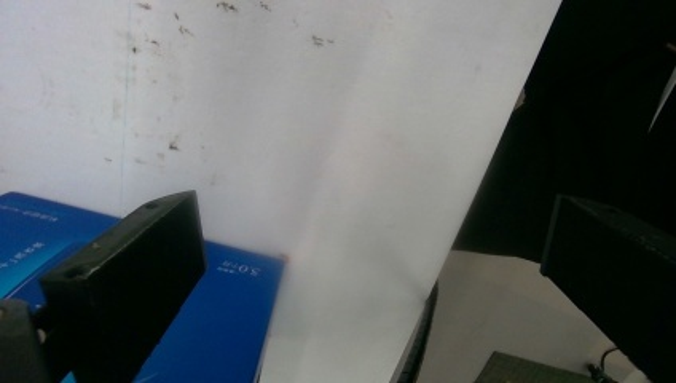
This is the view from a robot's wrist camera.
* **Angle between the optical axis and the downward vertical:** 21 degrees
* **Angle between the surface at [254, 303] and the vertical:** 3 degrees
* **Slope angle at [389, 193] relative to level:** 0 degrees
